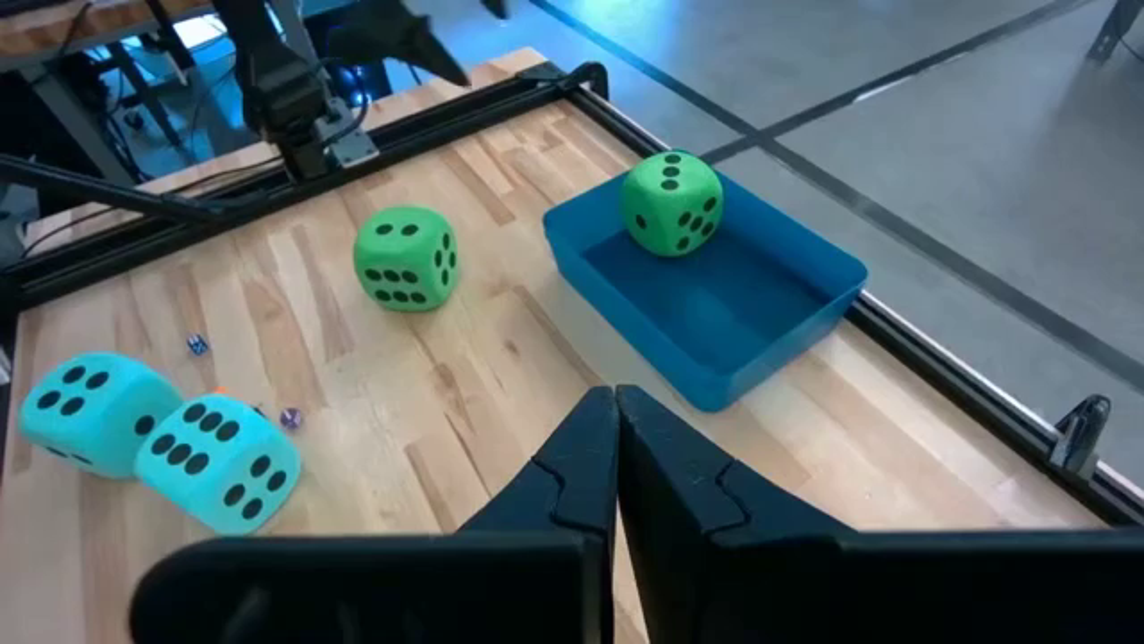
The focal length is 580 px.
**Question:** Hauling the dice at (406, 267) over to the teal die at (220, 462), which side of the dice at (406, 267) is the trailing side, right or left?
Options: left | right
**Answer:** right

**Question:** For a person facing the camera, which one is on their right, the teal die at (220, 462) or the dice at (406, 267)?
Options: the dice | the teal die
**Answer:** the teal die

